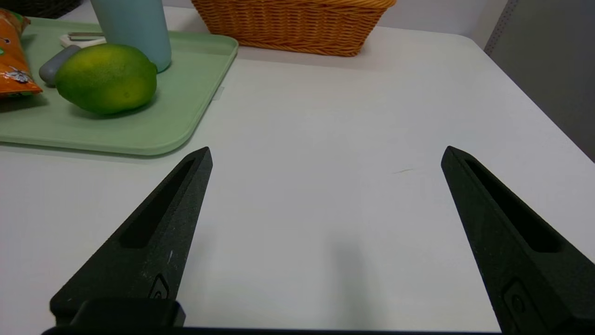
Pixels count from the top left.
Q: Estimate how far from the lens the surface at (579, 104) is.
1) 443 millimeters
2) 673 millimeters
3) 1021 millimeters
A: 2
Q: How much is the distance from the surface at (288, 197) to the surface at (126, 195)?
1) 711 millimeters
2) 396 millimeters
3) 123 millimeters
4) 221 millimeters
A: 3
Q: I'm trying to figure out if the surface at (126, 195) or the surface at (142, 276) is closer to the camera. Which?
1) the surface at (126, 195)
2) the surface at (142, 276)
A: 2
Q: Need to know the nearer one: the surface at (382, 99) or the surface at (49, 182).
1) the surface at (382, 99)
2) the surface at (49, 182)
A: 2
Q: So how far away from us is the surface at (288, 197) in this picture?
1) 407 millimeters
2) 238 millimeters
A: 2
Q: depth from camera for the surface at (568, 235)
1) 365 millimeters
2) 230 millimeters
A: 2
